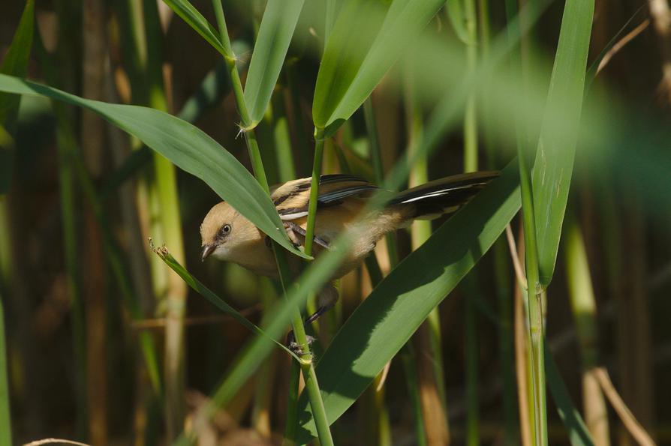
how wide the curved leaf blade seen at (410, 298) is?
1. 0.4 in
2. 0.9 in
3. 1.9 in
2
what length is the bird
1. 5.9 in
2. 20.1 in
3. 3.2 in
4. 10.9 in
1
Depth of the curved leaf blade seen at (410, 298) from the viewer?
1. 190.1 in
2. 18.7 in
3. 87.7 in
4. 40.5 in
2
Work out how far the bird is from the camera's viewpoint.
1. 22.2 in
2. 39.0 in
1
